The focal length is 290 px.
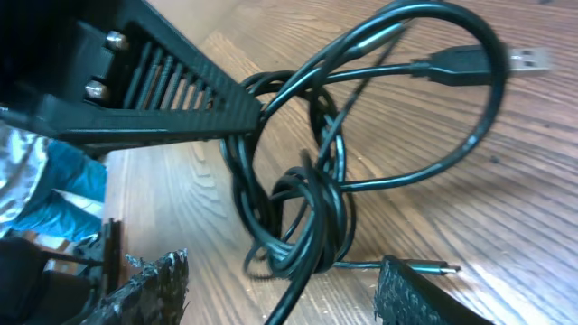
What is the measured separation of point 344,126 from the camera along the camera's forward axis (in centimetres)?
31.9

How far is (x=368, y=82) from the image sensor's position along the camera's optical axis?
0.331 meters

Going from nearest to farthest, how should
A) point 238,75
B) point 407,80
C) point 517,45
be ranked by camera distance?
point 517,45 < point 407,80 < point 238,75

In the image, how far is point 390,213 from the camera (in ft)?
0.782

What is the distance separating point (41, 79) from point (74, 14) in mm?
26

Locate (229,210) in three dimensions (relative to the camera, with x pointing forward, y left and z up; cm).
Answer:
(35.9, 7.0, -6.1)

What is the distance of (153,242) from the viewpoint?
42.1 centimetres

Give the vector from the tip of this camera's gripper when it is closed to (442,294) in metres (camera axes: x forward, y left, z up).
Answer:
(-0.027, -0.037, 0.004)

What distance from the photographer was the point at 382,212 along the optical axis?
0.798 feet

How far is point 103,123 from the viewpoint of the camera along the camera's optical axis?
10.7cm

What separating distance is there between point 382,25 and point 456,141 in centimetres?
15.9

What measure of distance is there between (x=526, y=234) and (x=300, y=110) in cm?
26.3

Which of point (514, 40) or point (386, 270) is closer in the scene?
point (386, 270)

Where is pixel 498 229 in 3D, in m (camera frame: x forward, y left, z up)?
(0.190, -0.139, -0.045)

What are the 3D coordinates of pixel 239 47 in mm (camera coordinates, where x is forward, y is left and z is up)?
(617, 99, 239)

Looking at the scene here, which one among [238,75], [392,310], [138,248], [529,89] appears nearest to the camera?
[392,310]

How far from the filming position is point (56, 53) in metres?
0.102

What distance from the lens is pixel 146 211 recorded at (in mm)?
481

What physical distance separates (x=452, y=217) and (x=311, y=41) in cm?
34.2

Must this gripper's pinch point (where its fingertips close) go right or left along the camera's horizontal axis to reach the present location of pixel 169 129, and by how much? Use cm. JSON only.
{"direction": "left", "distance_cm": 4.7}

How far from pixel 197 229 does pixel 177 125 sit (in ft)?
0.944

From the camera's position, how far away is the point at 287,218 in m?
0.297

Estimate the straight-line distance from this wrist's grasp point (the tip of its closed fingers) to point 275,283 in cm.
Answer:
19.0

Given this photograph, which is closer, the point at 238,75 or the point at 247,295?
the point at 247,295

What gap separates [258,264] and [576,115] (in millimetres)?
277

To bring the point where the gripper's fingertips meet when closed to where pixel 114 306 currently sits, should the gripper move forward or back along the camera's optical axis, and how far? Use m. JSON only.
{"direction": "back", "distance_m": 0.036}
